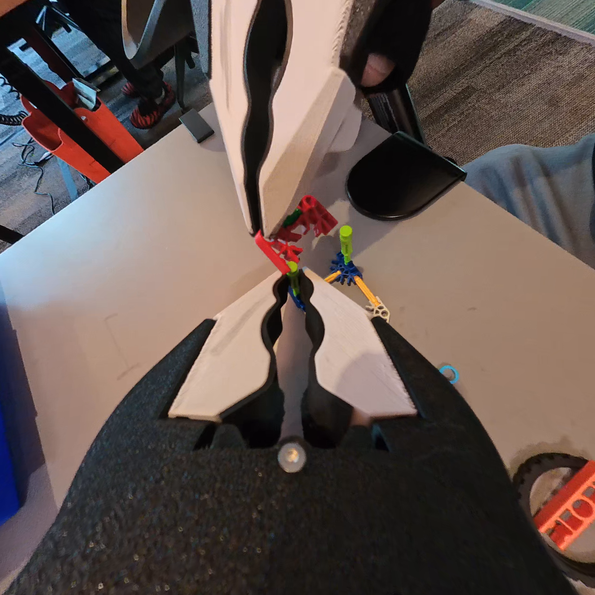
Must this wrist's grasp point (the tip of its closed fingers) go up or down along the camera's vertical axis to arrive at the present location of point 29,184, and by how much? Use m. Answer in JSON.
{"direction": "up", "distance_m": 0.656}

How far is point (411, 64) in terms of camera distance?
0.103 metres

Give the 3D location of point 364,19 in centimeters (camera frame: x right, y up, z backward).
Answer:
(1.9, 7.9, -7.1)

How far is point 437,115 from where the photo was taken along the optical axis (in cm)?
108.5

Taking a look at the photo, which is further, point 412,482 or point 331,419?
point 331,419

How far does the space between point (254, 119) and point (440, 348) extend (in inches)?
5.74

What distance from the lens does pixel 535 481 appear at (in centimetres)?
11.3

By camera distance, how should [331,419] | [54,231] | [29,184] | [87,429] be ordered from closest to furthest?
[331,419], [87,429], [54,231], [29,184]

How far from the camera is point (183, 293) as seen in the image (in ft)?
0.608

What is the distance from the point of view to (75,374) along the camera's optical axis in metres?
0.181

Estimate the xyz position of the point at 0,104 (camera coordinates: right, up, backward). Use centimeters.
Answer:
(-223.7, 145.4, -187.8)

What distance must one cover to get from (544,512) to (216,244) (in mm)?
233

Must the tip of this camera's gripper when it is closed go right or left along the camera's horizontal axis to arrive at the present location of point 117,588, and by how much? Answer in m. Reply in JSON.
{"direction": "left", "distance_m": 0.026}

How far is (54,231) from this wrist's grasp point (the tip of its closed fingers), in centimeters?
24.8

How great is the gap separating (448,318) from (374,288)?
45 mm

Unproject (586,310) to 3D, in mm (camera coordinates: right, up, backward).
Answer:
(153, -7, -132)

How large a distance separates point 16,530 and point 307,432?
0.190 m

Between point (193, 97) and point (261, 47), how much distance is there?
179.0 centimetres

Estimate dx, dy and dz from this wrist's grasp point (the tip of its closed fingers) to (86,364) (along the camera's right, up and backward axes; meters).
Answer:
(-0.153, -0.064, -0.030)

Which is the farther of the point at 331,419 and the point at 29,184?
the point at 29,184

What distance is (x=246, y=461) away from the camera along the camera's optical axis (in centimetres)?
5.1

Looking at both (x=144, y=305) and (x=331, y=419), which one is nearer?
(x=331, y=419)

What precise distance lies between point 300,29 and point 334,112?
0.026m

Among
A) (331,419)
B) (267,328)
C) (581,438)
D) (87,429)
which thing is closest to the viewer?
(331,419)

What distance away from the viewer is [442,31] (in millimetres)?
1247

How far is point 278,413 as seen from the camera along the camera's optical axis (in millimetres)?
145

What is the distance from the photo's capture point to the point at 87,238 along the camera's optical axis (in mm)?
223
